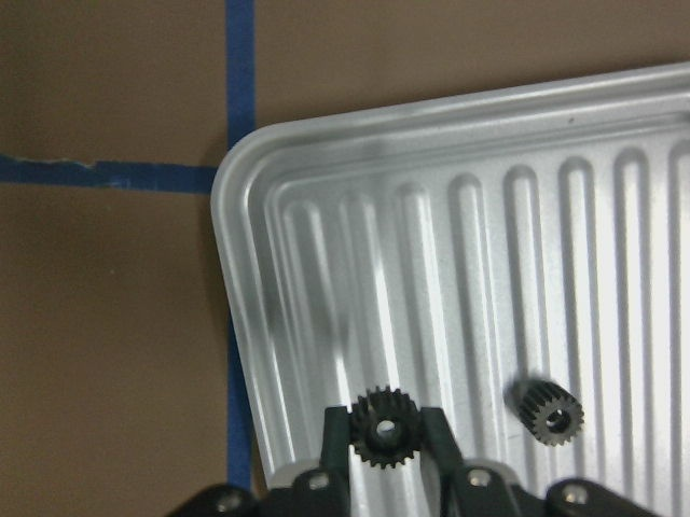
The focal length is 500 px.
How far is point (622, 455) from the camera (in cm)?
20.8
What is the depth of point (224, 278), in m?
0.185
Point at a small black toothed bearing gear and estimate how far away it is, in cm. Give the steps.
Location: (384, 417)
Edges: (385, 387), (385, 465)
Size in the image = 465 - 387 = 78 px
Actual size ≈ 2.3 cm
Distance from the camera = focal length · actual size / size in the image = 500 · 2.3 / 78 = 14.7 cm
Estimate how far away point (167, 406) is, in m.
0.201
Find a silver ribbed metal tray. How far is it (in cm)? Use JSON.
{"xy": [451, 248], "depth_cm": 18.9}
